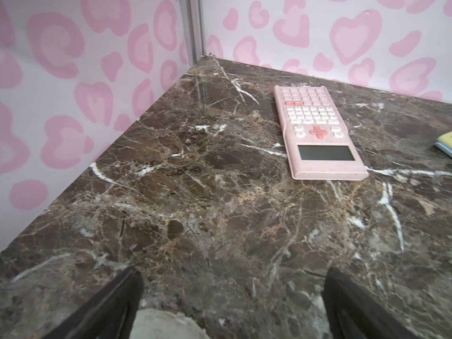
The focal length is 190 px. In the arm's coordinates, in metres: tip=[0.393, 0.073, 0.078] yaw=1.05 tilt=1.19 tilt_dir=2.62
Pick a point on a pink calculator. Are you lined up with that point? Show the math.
Pink calculator: pixel (318, 132)
Where the gripper would land, going straight down: (232, 299)
Error right in the picture ≈ 0.107 m
Error up in the picture ≈ 0.162 m
Picture right, in the arm's axes = (cos(yaw), sin(yaw)) = (cos(1.05), sin(1.05)) = (0.498, 0.867)
Picture up, in the arm's axes = (-sin(yaw), cos(yaw)) = (-0.867, 0.498)
Move = error right * picture right + error up * picture up = 0.107 * (0.498, 0.867) + 0.162 * (-0.867, 0.498) = (-0.087, 0.173) m
New position = tip + move = (0.393, 0.073) + (-0.087, 0.173) = (0.306, 0.246) m
Distance to move = sqrt((-0.087)^2 + 0.173^2) = 0.194 m
Lined up (within 0.02 m)? 0.194 >= 0.02, so no
